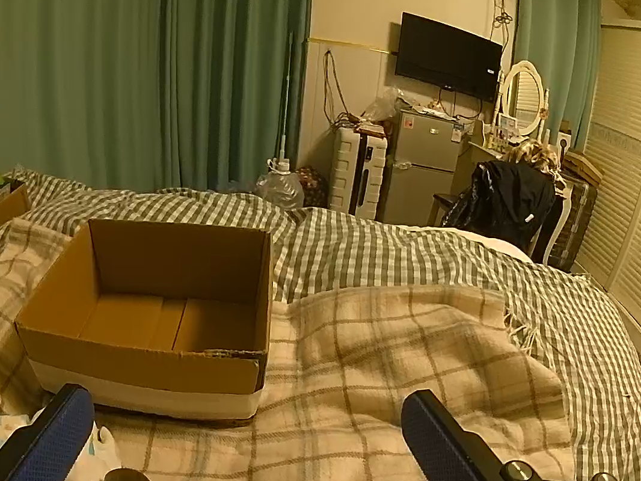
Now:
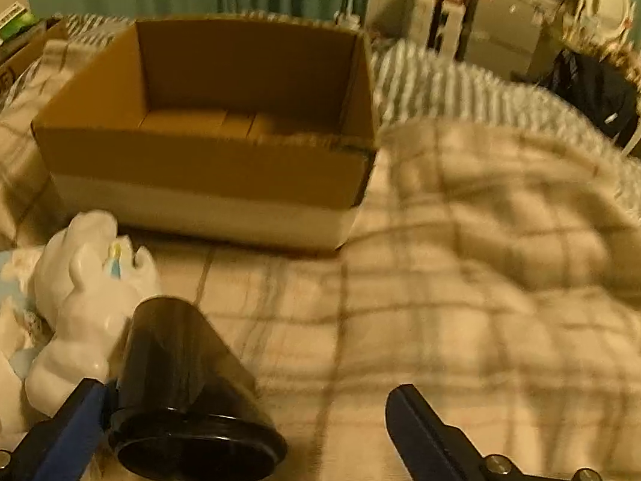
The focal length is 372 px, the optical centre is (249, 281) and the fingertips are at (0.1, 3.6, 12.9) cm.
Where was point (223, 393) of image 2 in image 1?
out of view
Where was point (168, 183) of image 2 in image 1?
[120, 378]
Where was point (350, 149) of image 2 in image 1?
[247, 356]
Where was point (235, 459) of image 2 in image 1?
out of view
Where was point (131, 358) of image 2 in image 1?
out of view
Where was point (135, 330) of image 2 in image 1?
out of view
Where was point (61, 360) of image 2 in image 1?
out of view
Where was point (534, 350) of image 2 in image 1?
[400, 479]
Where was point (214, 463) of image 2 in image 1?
out of view
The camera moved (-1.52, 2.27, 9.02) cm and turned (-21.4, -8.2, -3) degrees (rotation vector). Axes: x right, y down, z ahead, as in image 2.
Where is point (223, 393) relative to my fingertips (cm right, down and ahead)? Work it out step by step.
In image 1: out of view, so can't triangulate
Depth by eye ≈ 10.4 cm
Right of the camera = (x - centre x) × depth / focal length = (223 - 249) × 10.4 / 372 = -0.7 cm
Down from the camera = (y - centre y) × depth / focal length = (393 - 281) × 10.4 / 372 = 3.1 cm
From the fingertips = (right, down, depth) - fingertips = (-0.7, 3.1, 10.4) - (0.1, 3.6, 12.9) = (-0.8, -0.5, -2.5) cm
Would closing now pinch that exact spot? maybe
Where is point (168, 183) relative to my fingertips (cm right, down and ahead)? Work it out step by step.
In image 1: (120, 378)
Lens distortion: too large to triangulate
Depth by eye ≈ 21.7 cm
Right of the camera ≈ -4.9 cm
Down from the camera ≈ -6.0 cm
From the fingertips = (right, down, depth) - fingertips = (-4.9, -6.0, 21.7) - (0.1, 3.6, 12.9) = (-5.0, -9.6, 8.8) cm
Would closing now pinch that exact spot? no
